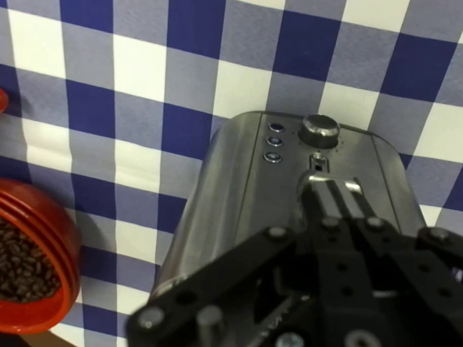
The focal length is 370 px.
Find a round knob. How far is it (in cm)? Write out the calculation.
Position in the image: (320, 130)
Opposite edges: (302, 125), (338, 137)
Size in pixels = sqrt((338 - 302)^2 + (137 - 125)^2) = 38 px
Physical size: about 2.4 cm
Depth = focal length * physical size / size in pixels = 370 * 2.4 / 38 = 23.4 cm
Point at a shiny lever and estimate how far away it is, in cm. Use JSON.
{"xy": [318, 158], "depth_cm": 22.7}
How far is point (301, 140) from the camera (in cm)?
24.1
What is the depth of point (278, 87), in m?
0.28
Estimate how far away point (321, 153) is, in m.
0.23
